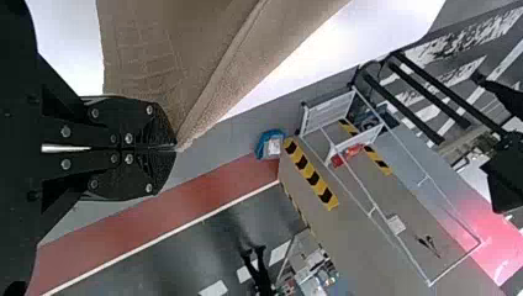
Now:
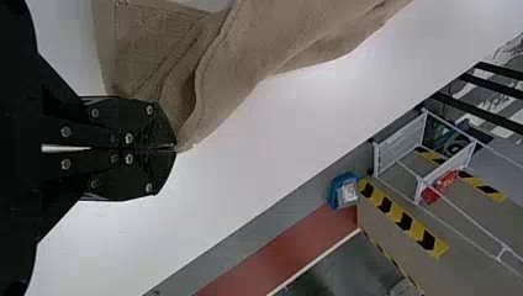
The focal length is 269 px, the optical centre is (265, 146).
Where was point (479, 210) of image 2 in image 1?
[370, 178]
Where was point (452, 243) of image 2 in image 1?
[342, 200]
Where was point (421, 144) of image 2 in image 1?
[344, 117]
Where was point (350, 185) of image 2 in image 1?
[277, 141]
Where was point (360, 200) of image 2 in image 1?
[283, 155]
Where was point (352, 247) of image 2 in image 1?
[268, 195]
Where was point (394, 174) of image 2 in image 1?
[315, 138]
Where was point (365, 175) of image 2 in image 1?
[292, 135]
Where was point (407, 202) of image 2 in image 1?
[319, 163]
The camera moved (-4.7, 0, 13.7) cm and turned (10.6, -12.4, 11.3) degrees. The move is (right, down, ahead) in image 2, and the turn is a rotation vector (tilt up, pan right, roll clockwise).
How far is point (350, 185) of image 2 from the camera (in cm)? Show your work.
Match in image 1: (277, 141)
Lens distortion: small
With the camera's turn undone = (277, 141) rotated by (-10.6, 12.4, -11.3) degrees = (341, 183)
Shift in x = 341 - 350 = -9 px, too small to triangulate
Depth ≈ 213.7 cm
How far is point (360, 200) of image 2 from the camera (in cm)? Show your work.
Match in image 1: (283, 155)
Lens distortion: small
With the camera's turn undone = (283, 155) rotated by (-10.6, 12.4, -11.3) degrees = (351, 197)
Shift in x = 351 - 360 = -9 px, too small to triangulate
Depth ≈ 244.1 cm
